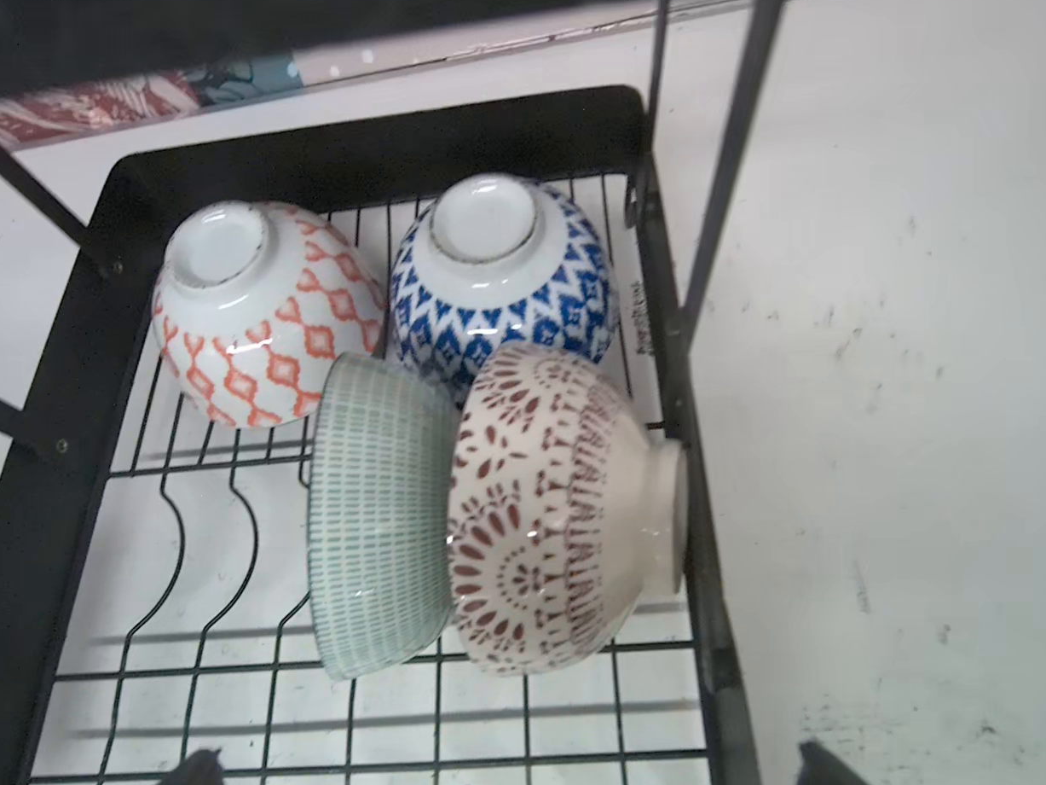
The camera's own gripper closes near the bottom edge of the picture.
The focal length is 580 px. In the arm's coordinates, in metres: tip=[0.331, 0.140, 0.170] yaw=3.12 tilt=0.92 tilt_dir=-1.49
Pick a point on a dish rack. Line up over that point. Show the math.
Dish rack: pixel (50, 479)
Spot straight below the gripper: (559, 761)
Error right in the picture ≈ -0.218 m
Error up in the picture ≈ 0.101 m
Picture right, in the arm's axes = (cos(yaw), sin(yaw)) = (cos(3.12), sin(3.12)) = (-1.000, 0.022)
Picture up, in the arm's axes = (-sin(yaw), cos(yaw)) = (-0.022, -1.000)
Move = error right * picture right + error up * picture up = -0.218 * (-1.000, 0.022) + 0.101 * (-0.022, -1.000) = (0.216, -0.106) m
Target = tip + move = (0.331, 0.140) + (0.216, -0.106) = (0.547, 0.034) m
Distance to move = sqrt(0.216^2 + (-0.106)^2) = 0.241 m
Lined up to begin with (within 0.02 m)? 0.241 >= 0.02, so no
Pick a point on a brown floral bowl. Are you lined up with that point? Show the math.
Brown floral bowl: pixel (546, 513)
Spot straight below the gripper: (559, 761)
Error right in the picture ≈ 0.004 m
Error up in the picture ≈ 0.060 m
Picture right, in the arm's axes = (cos(yaw), sin(yaw)) = (cos(3.12), sin(3.12)) = (-1.000, 0.022)
Picture up, in the arm's axes = (-sin(yaw), cos(yaw)) = (-0.022, -1.000)
Move = error right * picture right + error up * picture up = 0.004 * (-1.000, 0.022) + 0.060 * (-0.022, -1.000) = (-0.005, -0.060) m
Target = tip + move = (0.331, 0.140) + (-0.005, -0.060) = (0.326, 0.080) m
Distance to move = sqrt((-0.005)^2 + (-0.060)^2) = 0.060 m
Lined up (within 0.02 m)? 0.060 >= 0.02, so no
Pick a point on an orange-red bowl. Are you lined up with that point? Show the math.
Orange-red bowl: pixel (262, 317)
Spot straight below the gripper: (559, 761)
Error right in the picture ≈ -0.124 m
Error up in the picture ≈ 0.163 m
Picture right, in the arm's axes = (cos(yaw), sin(yaw)) = (cos(3.12), sin(3.12)) = (-1.000, 0.022)
Picture up, in the arm's axes = (-sin(yaw), cos(yaw)) = (-0.022, -1.000)
Move = error right * picture right + error up * picture up = -0.124 * (-1.000, 0.022) + 0.163 * (-0.022, -1.000) = (0.120, -0.166) m
Target = tip + move = (0.331, 0.140) + (0.120, -0.166) = (0.451, -0.026) m
Distance to move = sqrt(0.120^2 + (-0.166)^2) = 0.205 m
Lined up (within 0.02 m)? 0.205 >= 0.02, so no
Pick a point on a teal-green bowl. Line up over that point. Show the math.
Teal-green bowl: pixel (372, 521)
Spot straight below the gripper: (559, 761)
Error right in the picture ≈ -0.048 m
Error up in the picture ≈ 0.060 m
Picture right, in the arm's axes = (cos(yaw), sin(yaw)) = (cos(3.12), sin(3.12)) = (-1.000, 0.022)
Picture up, in the arm's axes = (-sin(yaw), cos(yaw)) = (-0.022, -1.000)
Move = error right * picture right + error up * picture up = -0.048 * (-1.000, 0.022) + 0.060 * (-0.022, -1.000) = (0.047, -0.061) m
Target = tip + move = (0.331, 0.140) + (0.047, -0.061) = (0.378, 0.079) m
Distance to move = sqrt(0.047^2 + (-0.061)^2) = 0.077 m
Lined up to begin with (within 0.02 m)? 0.077 >= 0.02, so no
